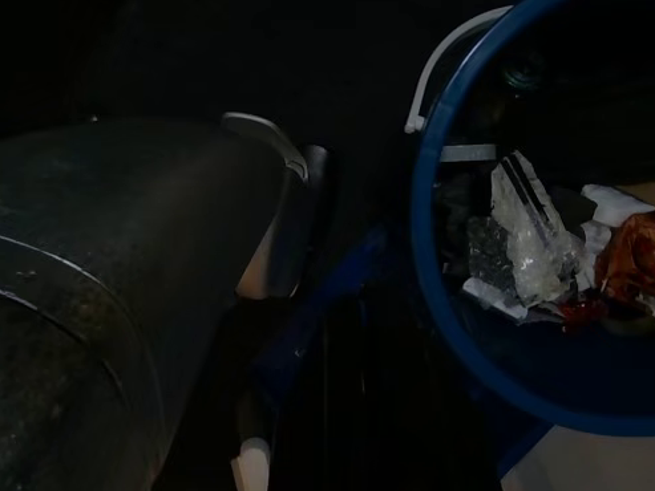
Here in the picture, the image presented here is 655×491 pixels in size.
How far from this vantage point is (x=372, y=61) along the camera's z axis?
0.611 meters

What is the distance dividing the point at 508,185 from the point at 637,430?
179 millimetres

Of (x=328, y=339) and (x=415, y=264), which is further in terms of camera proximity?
(x=415, y=264)

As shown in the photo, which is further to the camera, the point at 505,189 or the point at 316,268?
the point at 316,268

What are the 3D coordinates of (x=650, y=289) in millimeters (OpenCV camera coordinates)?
(230, 31, 390)

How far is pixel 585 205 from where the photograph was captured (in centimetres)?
39.4

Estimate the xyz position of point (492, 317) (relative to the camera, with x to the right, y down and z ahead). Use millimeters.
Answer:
(129, 56, 430)

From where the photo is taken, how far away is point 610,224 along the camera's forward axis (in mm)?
393

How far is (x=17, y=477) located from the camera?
3.43 inches

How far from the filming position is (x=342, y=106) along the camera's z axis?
2.058 ft

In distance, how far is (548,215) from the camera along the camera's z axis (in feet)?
1.279

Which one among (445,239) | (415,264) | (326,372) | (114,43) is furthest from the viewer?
(114,43)

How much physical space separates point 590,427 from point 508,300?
0.325ft

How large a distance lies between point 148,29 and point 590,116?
0.488 meters

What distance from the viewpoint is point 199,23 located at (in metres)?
0.609

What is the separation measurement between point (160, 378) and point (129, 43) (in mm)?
602

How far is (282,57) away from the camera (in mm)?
617
